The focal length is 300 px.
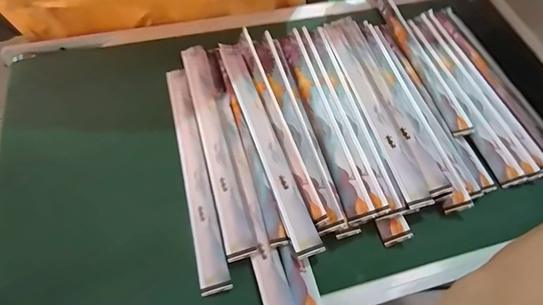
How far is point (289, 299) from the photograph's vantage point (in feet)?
0.914

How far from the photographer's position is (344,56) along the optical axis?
0.404 metres

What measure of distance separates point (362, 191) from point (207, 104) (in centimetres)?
20.8

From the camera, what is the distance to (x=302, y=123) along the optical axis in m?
0.351

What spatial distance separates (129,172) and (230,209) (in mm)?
231

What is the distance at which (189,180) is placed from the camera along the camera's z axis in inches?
12.99

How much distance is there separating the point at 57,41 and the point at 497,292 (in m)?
0.579

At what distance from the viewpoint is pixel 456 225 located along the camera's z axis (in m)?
0.327

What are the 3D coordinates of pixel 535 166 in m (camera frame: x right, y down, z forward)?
(0.313, 0.016, 0.353)

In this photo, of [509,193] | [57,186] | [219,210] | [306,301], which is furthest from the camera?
[57,186]

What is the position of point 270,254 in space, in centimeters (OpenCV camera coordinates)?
(-0.1, 9.9, 29.0)

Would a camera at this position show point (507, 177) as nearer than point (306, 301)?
No

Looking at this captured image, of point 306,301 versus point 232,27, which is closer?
point 306,301

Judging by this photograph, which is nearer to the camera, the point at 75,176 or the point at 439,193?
the point at 439,193

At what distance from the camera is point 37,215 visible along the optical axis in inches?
16.28

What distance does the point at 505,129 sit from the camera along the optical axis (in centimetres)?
37.4

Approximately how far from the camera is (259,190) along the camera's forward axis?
316mm

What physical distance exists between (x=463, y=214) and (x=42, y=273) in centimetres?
56.0

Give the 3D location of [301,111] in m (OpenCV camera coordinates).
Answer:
(0.036, -0.050, 0.360)

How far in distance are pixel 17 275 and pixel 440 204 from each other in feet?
1.828

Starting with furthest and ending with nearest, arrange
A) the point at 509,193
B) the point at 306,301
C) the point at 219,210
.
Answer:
the point at 509,193, the point at 219,210, the point at 306,301

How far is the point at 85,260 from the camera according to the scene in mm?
452

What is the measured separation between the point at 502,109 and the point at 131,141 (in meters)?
0.513
